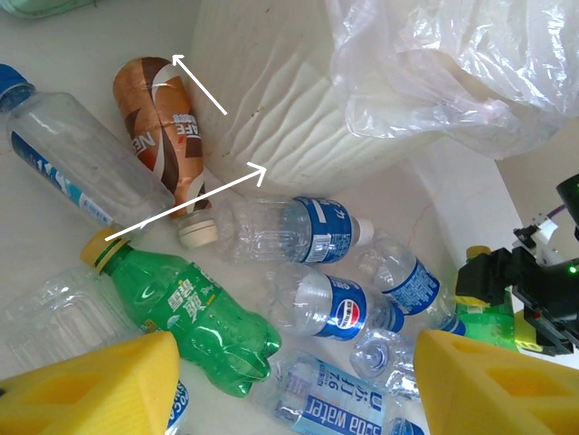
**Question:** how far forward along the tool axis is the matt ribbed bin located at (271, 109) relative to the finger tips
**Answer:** Approx. 18.8 centimetres.

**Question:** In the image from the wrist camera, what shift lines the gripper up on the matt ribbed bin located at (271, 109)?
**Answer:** 1.6 centimetres left and 3.2 centimetres up.

